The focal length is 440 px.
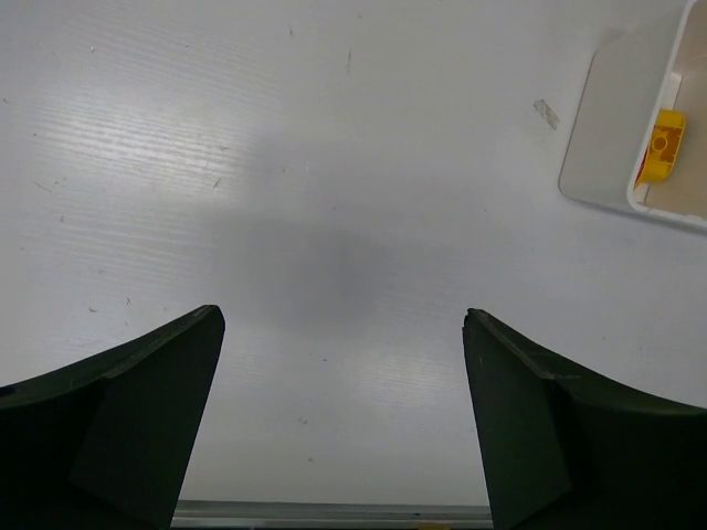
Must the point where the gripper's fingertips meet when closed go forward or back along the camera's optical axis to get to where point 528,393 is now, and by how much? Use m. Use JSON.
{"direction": "back", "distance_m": 0.064}

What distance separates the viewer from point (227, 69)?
0.30 m

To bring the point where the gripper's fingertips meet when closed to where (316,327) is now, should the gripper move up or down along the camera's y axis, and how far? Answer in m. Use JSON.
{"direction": "down", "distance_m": 0.032}

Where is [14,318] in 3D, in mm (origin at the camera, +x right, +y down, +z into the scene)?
(-244, 36, 309)

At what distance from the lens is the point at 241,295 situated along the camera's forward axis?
341mm

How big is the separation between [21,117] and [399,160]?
26.3cm

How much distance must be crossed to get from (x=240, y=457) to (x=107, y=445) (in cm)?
31.6

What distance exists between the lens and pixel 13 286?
0.30 metres

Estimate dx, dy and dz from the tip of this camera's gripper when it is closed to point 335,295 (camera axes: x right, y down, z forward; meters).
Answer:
(-0.009, 0.005, 0.208)

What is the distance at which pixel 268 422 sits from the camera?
1.214 ft

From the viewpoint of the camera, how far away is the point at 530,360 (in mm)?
93

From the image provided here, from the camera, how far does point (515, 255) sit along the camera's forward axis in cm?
38.7

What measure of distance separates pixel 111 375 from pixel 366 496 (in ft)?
1.25

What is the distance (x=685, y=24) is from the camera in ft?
1.00

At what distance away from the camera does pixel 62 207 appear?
30.0 cm

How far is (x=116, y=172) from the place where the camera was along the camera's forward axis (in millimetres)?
303

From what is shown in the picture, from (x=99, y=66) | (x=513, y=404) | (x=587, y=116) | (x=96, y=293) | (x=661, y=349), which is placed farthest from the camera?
(x=661, y=349)

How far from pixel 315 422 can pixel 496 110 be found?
1.001 feet

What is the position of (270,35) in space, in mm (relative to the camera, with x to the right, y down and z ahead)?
(-59, -165, 305)

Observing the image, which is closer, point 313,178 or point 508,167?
point 313,178

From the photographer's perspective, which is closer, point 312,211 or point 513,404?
point 513,404

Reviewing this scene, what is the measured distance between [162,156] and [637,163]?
328 mm

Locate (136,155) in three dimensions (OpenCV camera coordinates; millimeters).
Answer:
(-153, -80, 303)

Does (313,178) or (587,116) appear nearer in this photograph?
(313,178)

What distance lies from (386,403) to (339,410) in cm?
4.3

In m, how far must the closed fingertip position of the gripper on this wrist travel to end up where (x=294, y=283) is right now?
0.20

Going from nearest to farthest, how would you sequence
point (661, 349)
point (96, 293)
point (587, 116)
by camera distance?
1. point (96, 293)
2. point (587, 116)
3. point (661, 349)
